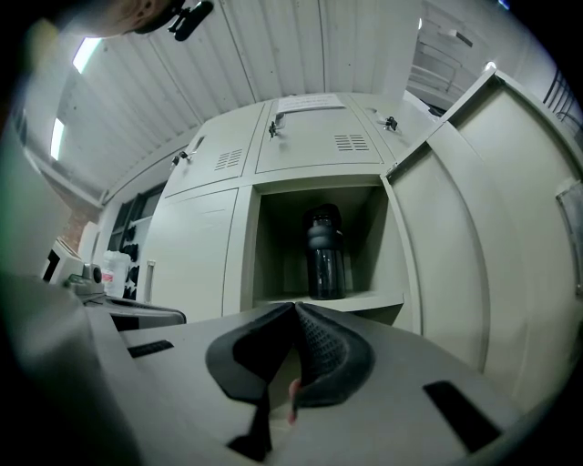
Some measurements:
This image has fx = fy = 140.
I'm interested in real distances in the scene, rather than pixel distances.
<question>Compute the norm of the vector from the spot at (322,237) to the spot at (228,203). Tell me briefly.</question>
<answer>About 20cm apart.</answer>
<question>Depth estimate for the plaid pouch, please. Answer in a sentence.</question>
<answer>I don't see the plaid pouch anywhere in the frame.</answer>
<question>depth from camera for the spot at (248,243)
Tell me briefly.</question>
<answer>Estimated at 22cm.</answer>
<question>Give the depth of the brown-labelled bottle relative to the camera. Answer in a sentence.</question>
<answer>I'd need a view that shows the brown-labelled bottle, and this one doesn't.</answer>
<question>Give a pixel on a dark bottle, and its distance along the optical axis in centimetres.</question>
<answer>(325,252), 28cm</answer>
